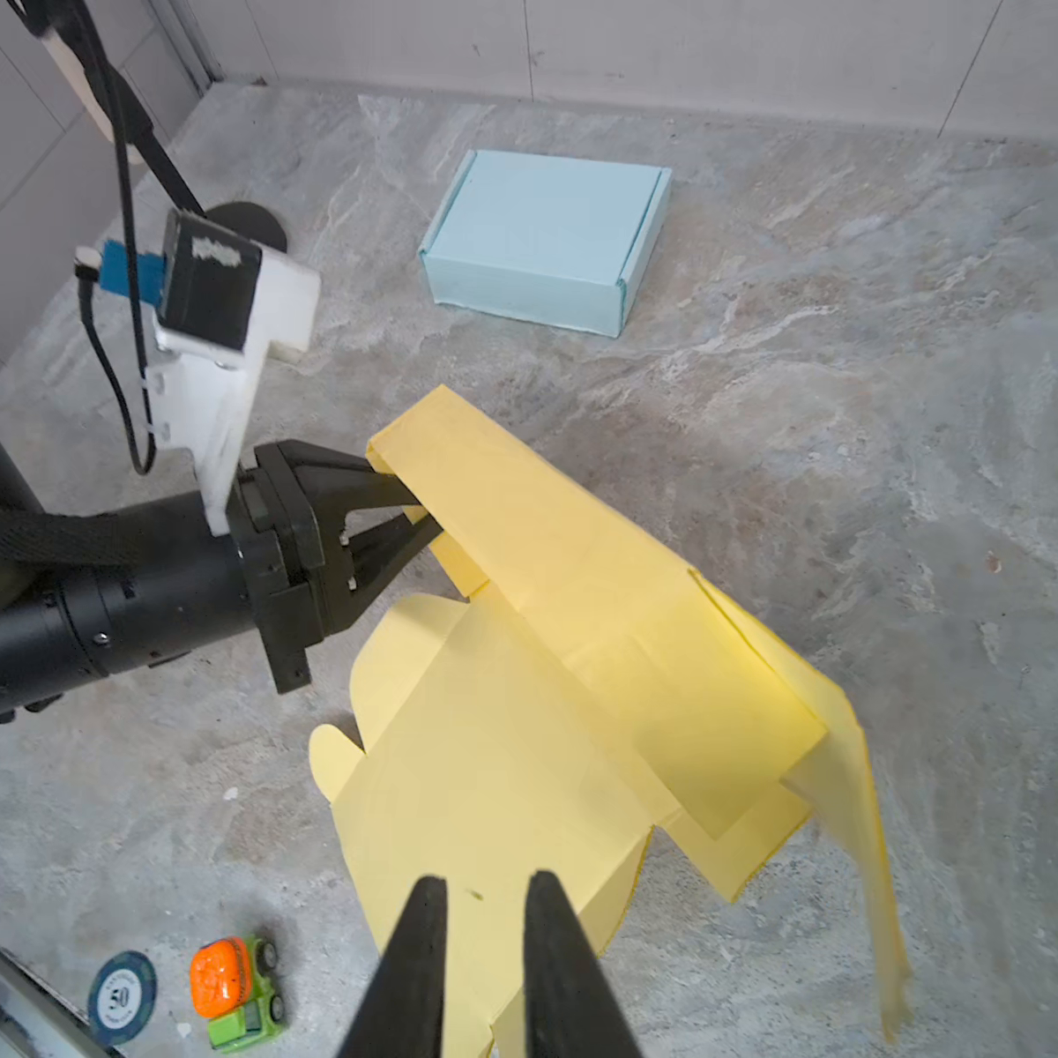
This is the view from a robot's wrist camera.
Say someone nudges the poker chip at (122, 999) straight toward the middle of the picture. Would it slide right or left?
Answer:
Right
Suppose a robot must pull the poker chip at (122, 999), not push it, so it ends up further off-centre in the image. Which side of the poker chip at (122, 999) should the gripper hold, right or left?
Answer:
Left
